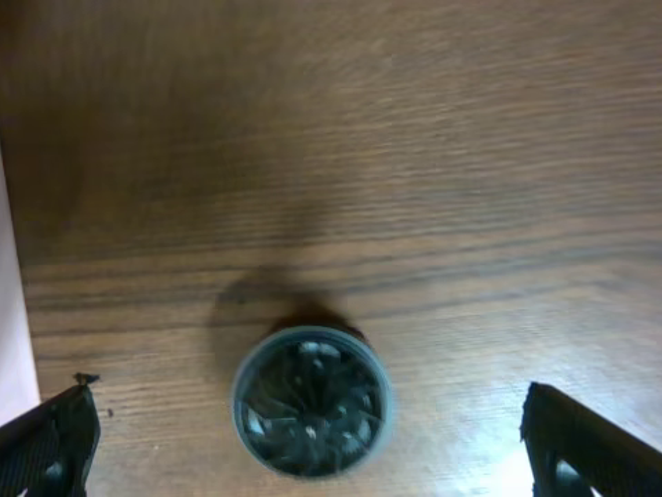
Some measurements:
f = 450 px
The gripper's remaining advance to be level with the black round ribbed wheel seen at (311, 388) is 39mm.
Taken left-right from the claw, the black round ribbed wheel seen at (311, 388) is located 4mm to the right.
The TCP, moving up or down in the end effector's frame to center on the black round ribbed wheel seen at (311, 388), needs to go 29mm down.
